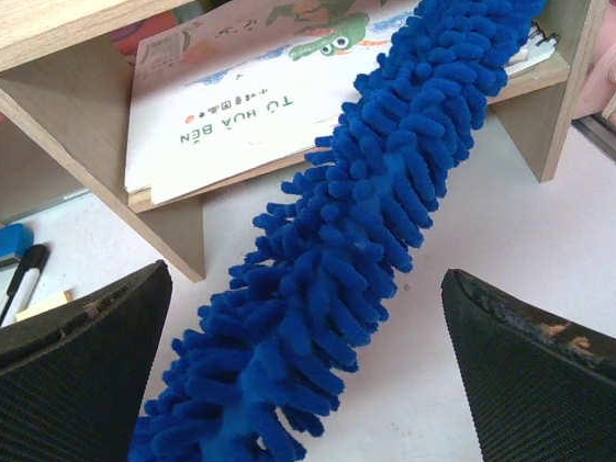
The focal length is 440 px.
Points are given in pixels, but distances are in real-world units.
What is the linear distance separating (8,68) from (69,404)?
8.36 inches

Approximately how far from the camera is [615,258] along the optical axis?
1.063 feet

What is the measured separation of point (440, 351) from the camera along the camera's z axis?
32.1 centimetres

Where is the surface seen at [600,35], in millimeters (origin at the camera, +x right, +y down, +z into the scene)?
(246, -164, 359)

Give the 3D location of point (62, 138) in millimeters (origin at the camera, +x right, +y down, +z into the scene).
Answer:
(-146, -55, 256)

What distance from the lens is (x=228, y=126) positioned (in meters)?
0.302

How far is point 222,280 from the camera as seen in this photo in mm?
403

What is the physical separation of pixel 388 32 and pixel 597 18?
126 millimetres

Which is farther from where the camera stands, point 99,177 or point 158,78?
point 158,78

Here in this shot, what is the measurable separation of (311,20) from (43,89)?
0.199 metres

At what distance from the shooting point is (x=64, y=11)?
20.7 cm

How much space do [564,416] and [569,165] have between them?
358mm

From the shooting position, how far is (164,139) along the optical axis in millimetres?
313

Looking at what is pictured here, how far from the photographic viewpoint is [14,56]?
0.681ft

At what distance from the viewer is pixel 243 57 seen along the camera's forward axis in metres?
0.339

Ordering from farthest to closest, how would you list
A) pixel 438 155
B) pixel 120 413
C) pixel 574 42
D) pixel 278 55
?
pixel 278 55, pixel 574 42, pixel 438 155, pixel 120 413

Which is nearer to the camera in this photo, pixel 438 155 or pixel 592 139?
pixel 438 155

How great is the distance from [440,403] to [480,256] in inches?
4.75

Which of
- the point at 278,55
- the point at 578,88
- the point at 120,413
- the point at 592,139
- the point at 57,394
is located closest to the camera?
the point at 57,394

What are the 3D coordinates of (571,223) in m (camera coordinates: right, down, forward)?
(0.213, -0.006, 0.347)

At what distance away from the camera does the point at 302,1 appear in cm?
36.1

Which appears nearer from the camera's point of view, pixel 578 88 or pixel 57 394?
pixel 57 394

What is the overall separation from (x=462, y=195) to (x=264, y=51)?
0.687ft
